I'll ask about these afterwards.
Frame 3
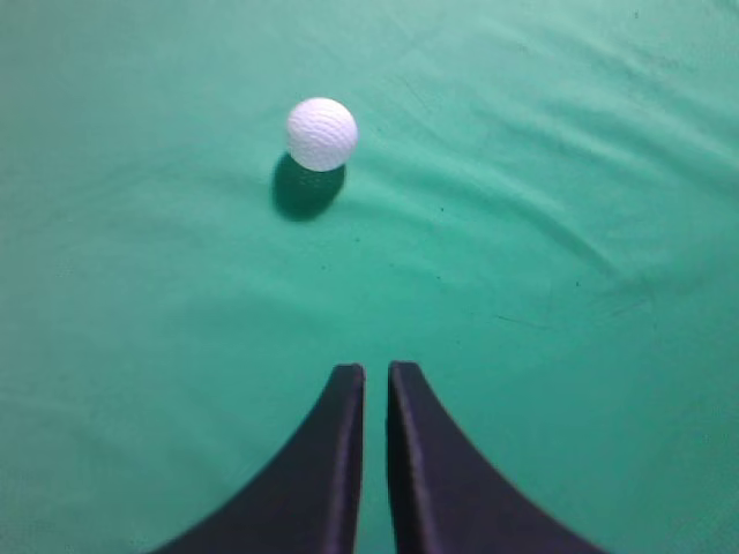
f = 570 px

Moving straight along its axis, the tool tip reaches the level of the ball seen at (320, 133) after 8.1 inches.
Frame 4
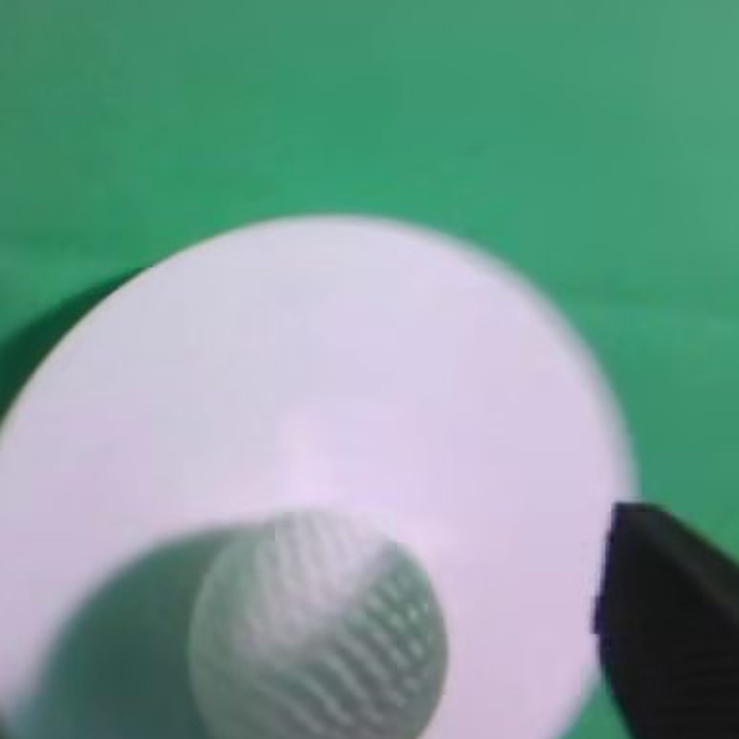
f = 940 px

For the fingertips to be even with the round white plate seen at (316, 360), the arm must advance 2.4 inches.
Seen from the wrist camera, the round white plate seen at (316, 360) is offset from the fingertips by 0.2 inches to the right.
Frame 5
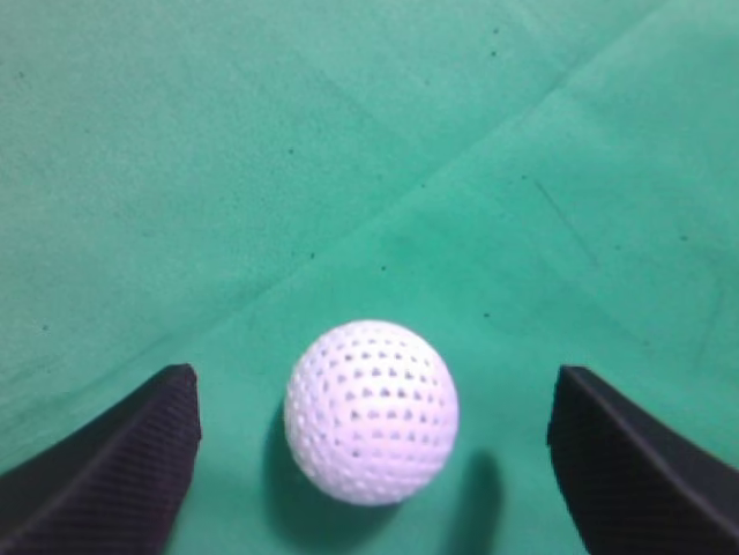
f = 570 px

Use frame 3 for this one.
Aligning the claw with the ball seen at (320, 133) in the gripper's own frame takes 1.2 inches to the left and 1.0 inches up.
